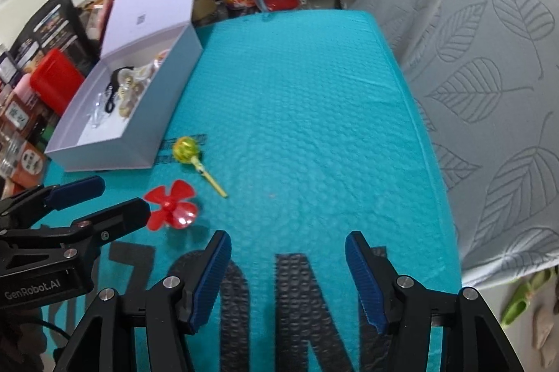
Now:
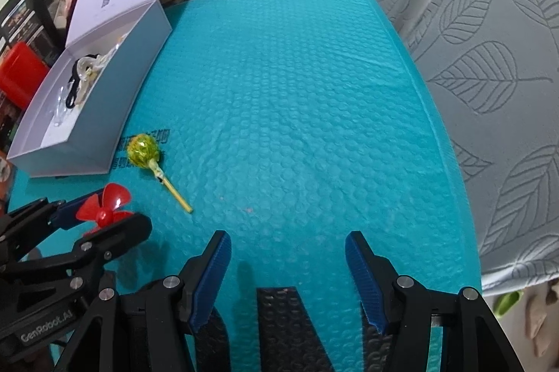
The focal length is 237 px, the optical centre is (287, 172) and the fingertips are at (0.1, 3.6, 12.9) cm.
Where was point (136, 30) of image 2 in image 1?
[174, 50]
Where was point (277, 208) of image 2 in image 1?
[293, 194]
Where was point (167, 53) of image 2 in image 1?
[201, 71]
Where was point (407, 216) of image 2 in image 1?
[394, 201]
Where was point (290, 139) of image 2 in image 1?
[304, 144]
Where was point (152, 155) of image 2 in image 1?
[195, 153]
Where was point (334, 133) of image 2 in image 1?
[338, 139]
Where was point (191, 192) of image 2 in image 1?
[226, 182]
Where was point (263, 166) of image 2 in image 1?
[283, 163]
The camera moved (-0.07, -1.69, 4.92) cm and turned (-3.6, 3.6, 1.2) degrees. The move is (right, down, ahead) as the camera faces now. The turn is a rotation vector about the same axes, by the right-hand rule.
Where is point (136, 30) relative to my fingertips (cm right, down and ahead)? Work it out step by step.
In image 1: (174, 50)
Lens distortion: too large to triangulate
Depth by eye ≈ 18.6 cm
Right of the camera ≈ -16.8 cm
Down from the camera ≈ -15.8 cm
From the fingertips = (right, down, depth) - fingertips = (-16.8, -15.8, 18.6) - (0.1, 3.6, 12.9) = (-16.9, -19.4, 5.7) cm
Between the fingers? no
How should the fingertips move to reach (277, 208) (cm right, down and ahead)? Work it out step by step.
In image 1: (293, 194)
Lens distortion: small
Without the rotation = (293, 194) rotated by (3.6, -3.6, -1.2) degrees = (278, 179)
Shift in y = 179 - 208 = -29 px
Pixels from centre = 179 - 172 = 7 px
Depth = (focal length × move down - pixels from centre × move ahead) / shift = (237 × (-1.69) - 7 × 4.92) / (-29) = (-400.53 - 34.44) / (-29) = -434.97 / (-29) = 15.0 cm
Right of the camera = (x - centre x) × depth / focal length = (277 - 287) × 15.0 / 237 = -0.6 cm
Down from the camera = (y - centre y) × depth / focal length = (208 - 172) × 15.0 / 237 = 2.3 cm
From the fingertips = (right, down, depth) - fingertips = (-0.6, 2.3, 15.0) - (0.1, 3.6, 12.9) = (-0.7, -1.3, 2.1) cm
Between the fingers? no
